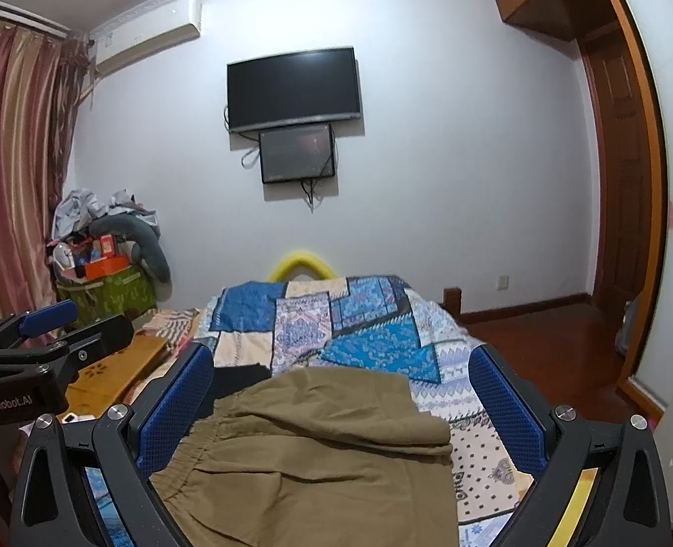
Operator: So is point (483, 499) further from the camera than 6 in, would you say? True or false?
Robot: true
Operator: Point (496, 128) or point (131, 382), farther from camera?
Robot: point (496, 128)
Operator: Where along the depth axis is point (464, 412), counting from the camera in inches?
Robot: 18.2 in
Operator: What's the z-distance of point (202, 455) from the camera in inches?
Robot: 12.2 in
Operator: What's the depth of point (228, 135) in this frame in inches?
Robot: 61.5 in
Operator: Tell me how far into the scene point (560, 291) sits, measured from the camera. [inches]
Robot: 72.4 in
